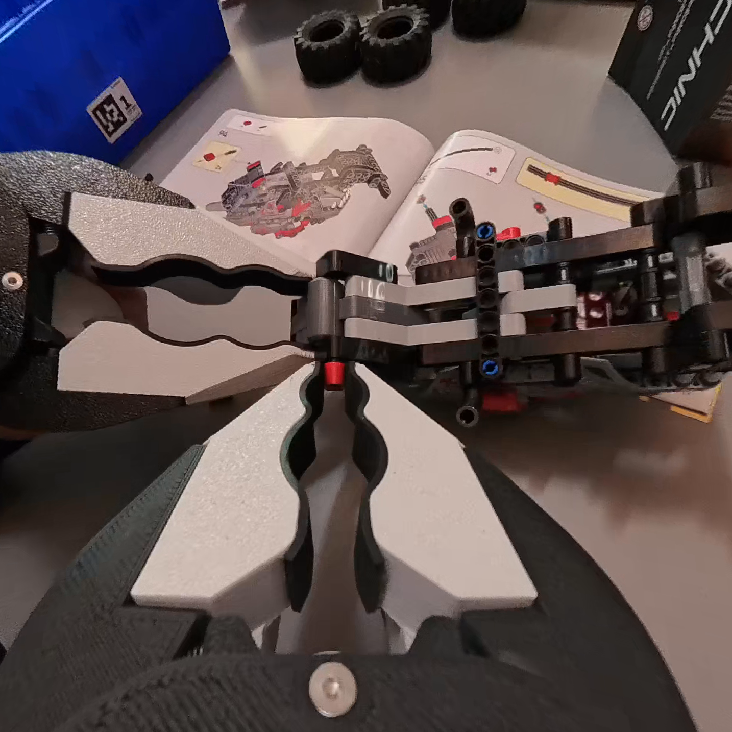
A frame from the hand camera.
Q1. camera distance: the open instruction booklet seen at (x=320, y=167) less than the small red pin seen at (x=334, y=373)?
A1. No.

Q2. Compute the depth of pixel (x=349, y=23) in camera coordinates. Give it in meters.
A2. 0.352

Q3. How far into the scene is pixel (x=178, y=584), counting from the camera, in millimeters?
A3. 60

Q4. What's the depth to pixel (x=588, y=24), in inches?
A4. 13.5

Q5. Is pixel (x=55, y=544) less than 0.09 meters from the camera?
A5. No.

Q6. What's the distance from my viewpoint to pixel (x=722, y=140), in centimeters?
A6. 25.3

